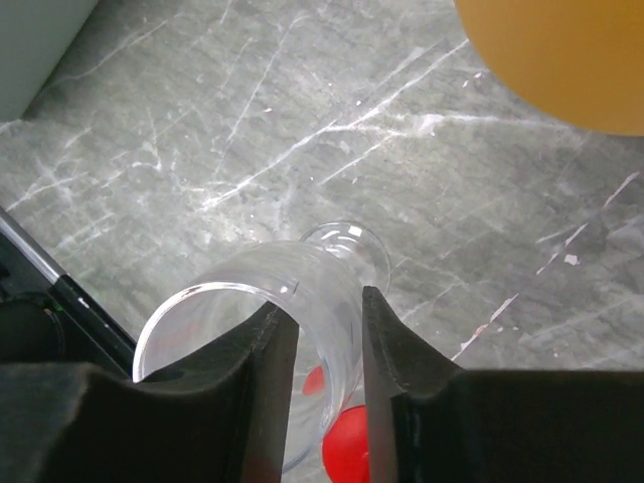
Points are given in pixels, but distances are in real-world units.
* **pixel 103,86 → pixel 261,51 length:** 13 centimetres.
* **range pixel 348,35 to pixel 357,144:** 7 centimetres.
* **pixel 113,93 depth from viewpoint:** 33 centimetres.
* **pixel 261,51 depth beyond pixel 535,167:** 4 centimetres.
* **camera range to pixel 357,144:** 28 centimetres.
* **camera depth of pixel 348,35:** 28 centimetres.
